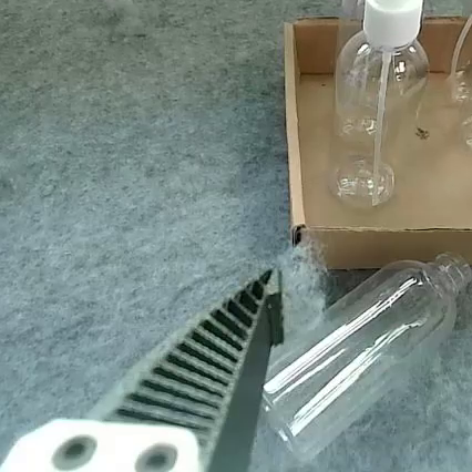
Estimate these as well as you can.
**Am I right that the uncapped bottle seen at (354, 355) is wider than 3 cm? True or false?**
true

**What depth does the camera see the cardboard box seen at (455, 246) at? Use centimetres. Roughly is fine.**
24 cm

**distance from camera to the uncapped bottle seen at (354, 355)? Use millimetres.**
233 mm

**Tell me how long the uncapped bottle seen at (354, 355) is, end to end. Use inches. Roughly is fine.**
5 in

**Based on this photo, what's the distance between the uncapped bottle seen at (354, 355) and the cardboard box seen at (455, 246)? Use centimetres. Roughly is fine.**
7 cm

